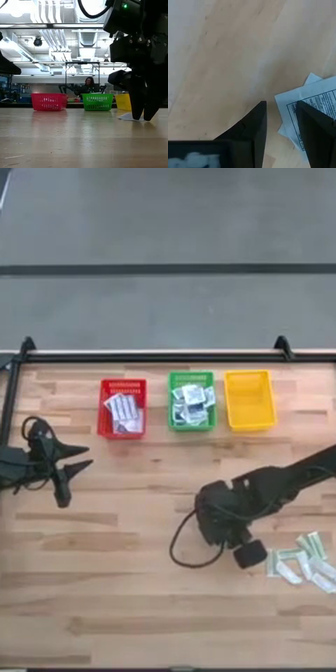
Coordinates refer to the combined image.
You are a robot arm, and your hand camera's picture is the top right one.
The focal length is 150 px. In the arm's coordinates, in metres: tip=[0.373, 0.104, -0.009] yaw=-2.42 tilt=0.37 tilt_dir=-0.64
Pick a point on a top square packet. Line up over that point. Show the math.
Top square packet: pixel (287, 116)
Going straight down, the gripper lands at: (286, 109)
Error right in the image ~ 0.001 m
Error up in the image ~ -0.003 m
Image right, in the arm's axes = (cos(yaw), sin(yaw)) = (cos(-2.42), sin(-2.42)) = (-0.751, -0.661)
Image up, in the arm's axes = (-sin(yaw), cos(yaw)) = (0.661, -0.751)
Move = error right * image right + error up * image up = 0.001 * (-0.751, -0.661) + (-0.003) * (0.661, -0.751) = (-0.003, 0.002) m
Target = tip + move = (0.373, 0.104) + (-0.003, 0.002) = (0.370, 0.106) m
Length of the move = sqrt((-0.003)**2 + 0.002**2) = 0.004 m
Lined up to begin with (within 0.02 m)? 0.004 < 0.02, so yes
